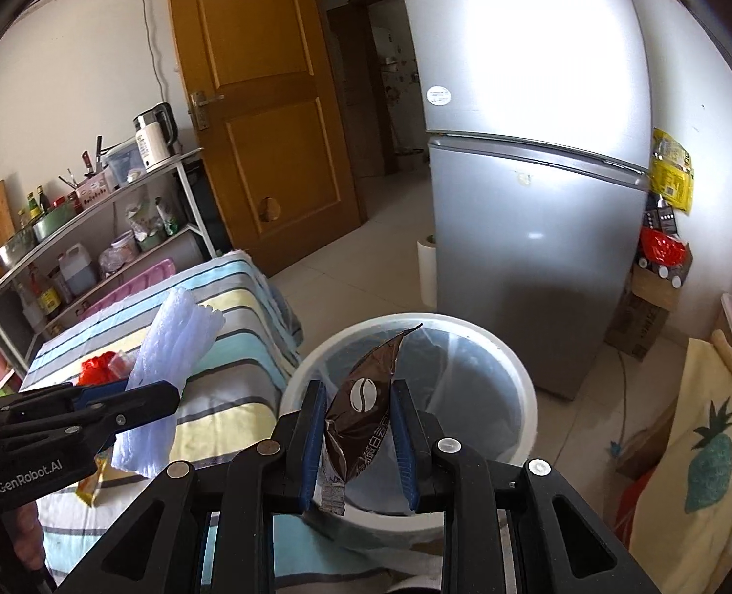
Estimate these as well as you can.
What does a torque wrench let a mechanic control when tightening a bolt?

It lets the mechanic control how much turning force is applied to the bolt.

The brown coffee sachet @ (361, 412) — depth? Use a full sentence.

The camera sees the brown coffee sachet @ (361, 412) at a depth of 0.111 m.

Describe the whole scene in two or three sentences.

A black gripper holds a brown packet with a coffee bean design above a round white bin in a home interior. On the left is a bed or table covered in striped cloth, with a cluttered shelf behind it. A silver fridge and an open wooden door stand in the background.

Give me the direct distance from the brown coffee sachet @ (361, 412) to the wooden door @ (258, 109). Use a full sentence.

The distance from the brown coffee sachet @ (361, 412) to the wooden door @ (258, 109) is 1.432 m.

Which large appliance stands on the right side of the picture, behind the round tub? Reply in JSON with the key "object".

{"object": "refrigerator"}

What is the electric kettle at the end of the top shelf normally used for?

Boiling water

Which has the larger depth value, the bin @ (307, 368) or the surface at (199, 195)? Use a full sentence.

Comparing the surface at (199, 195) and the bin @ (307, 368), the more distant object is the surface at (199, 195).

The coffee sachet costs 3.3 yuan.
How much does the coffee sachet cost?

3.3 yuan

